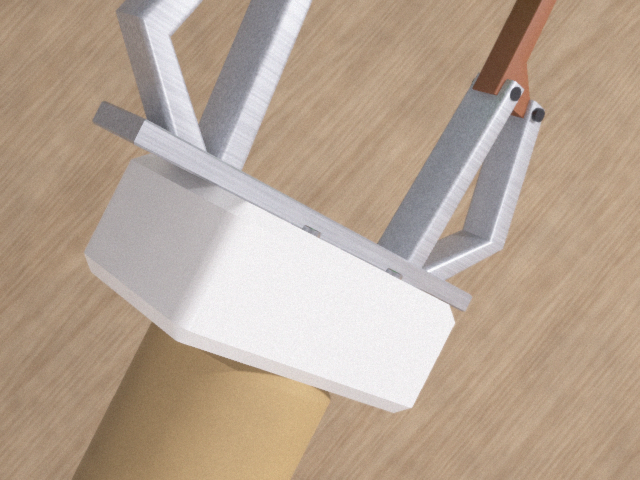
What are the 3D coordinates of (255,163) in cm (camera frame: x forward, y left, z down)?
(117.5, 8.7, -10.3)

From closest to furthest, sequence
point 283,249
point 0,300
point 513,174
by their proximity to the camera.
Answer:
point 283,249, point 513,174, point 0,300

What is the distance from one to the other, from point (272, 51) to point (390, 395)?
0.099 metres

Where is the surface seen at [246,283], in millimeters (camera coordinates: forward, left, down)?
(196, 17, 10)

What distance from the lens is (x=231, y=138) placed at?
0.674 feet

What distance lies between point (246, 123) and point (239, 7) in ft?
3.392

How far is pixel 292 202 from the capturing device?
219 mm

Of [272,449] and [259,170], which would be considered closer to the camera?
[272,449]

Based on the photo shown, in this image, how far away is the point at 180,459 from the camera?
21.3cm

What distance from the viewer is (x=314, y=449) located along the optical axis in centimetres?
114.2

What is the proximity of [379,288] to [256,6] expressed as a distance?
0.077 meters

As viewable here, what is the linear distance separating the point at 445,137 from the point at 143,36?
0.113 meters

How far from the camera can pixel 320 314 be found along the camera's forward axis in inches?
8.41

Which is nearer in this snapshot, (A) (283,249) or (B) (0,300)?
(A) (283,249)

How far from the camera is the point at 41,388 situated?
114.8 cm

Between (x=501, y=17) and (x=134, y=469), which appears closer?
(x=134, y=469)

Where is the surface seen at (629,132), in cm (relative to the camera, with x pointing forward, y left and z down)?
(117.9, -42.0, -14.6)

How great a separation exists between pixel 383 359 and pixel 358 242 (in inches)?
1.27

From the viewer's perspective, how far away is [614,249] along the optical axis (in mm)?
1165

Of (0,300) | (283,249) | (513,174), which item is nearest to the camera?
(283,249)

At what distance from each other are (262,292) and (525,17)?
12.7 cm

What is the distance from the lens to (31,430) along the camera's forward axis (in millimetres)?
1143

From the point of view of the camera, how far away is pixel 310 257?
0.206 metres
